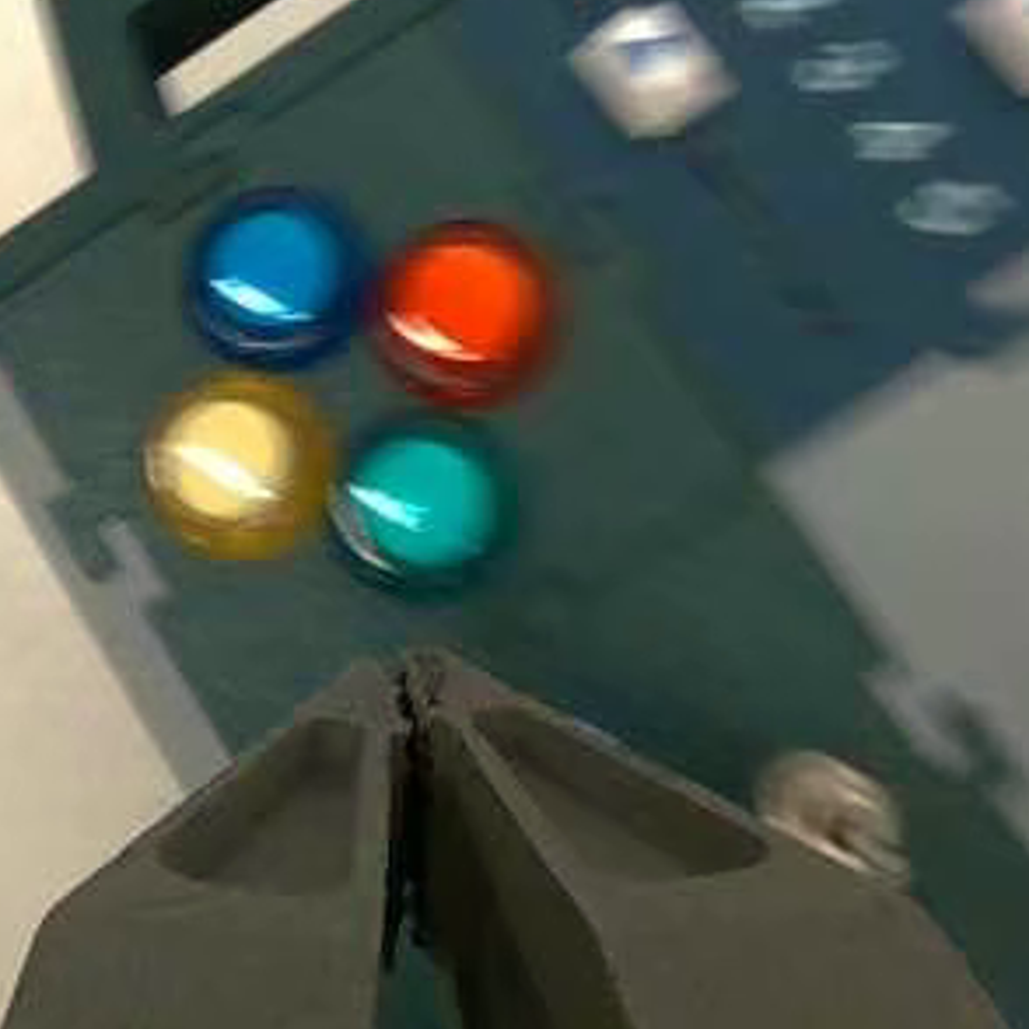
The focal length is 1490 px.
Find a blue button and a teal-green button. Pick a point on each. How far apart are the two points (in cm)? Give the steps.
Blue button: pixel (274, 271), depth: about 25.1 cm
Teal-green button: pixel (418, 498), depth: about 24.1 cm
Offset across the image: about 4.5 cm
Depth offset = 25.1 - 24.1 = 1.0 cm
Total distance = sqrt(offset across the image^2 + depth offset^2) = sqrt(4.5^2 + 1.0^2) = 4.6 cm
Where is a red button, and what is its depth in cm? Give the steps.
Pixel: (460, 316)
Edge pixels: (456, 405), (473, 223)
Size in the image = sqrt((473 - 456)^2 + (405 - 223)^2) = 183 px
Physical size: about 3.0 cm
Depth = focal length * physical size / size in the image = 1490 * 3.0 / 183 = 24.4 cm
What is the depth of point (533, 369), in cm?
24.9
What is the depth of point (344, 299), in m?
0.253
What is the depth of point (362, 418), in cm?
25.3
